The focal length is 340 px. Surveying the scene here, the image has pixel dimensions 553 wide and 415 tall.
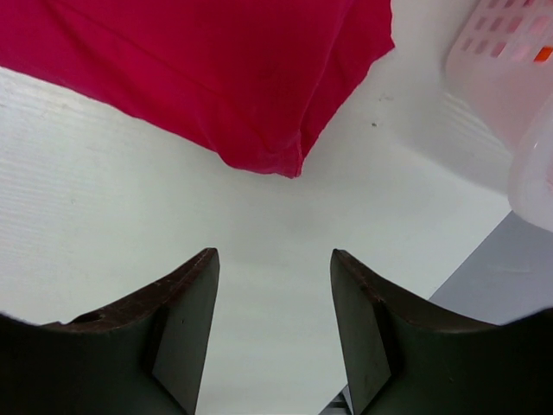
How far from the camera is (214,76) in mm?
164

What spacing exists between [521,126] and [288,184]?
12.5cm

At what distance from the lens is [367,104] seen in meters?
0.202

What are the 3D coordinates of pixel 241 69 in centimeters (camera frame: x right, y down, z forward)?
(-1.5, -6.5, 16.1)

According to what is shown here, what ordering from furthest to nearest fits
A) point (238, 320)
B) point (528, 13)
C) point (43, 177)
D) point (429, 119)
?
point (238, 320) > point (429, 119) > point (43, 177) > point (528, 13)

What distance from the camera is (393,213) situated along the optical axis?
0.259 metres

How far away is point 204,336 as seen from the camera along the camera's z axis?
0.119 metres

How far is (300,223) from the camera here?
9.48 inches

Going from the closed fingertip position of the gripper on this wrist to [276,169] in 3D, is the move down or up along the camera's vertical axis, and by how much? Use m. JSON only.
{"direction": "up", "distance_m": 0.041}

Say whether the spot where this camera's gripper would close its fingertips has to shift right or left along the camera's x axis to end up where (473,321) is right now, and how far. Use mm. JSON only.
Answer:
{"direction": "right", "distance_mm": 41}

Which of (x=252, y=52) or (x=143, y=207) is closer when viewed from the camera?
(x=252, y=52)

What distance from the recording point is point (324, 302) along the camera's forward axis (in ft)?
0.981

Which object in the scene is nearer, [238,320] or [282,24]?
[282,24]

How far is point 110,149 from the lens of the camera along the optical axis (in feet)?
0.584

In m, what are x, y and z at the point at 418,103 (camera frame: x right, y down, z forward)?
(0.090, -0.064, 0.210)

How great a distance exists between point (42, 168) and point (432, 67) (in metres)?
0.224

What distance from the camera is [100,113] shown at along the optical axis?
0.167m

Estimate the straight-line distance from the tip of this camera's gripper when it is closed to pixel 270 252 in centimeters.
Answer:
10.0

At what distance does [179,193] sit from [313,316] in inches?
6.90

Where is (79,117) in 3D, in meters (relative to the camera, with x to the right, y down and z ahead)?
(-0.095, -0.044, 0.166)

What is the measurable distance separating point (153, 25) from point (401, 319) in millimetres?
153

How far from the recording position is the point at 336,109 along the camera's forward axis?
192 mm

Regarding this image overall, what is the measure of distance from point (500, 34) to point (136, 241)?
226 mm

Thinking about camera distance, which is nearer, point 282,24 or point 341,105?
point 282,24

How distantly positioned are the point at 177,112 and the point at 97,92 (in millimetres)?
37

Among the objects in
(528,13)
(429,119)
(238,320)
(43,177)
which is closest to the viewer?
(528,13)

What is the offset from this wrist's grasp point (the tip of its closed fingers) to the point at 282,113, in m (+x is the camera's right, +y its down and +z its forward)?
(0.004, -0.068, 0.024)
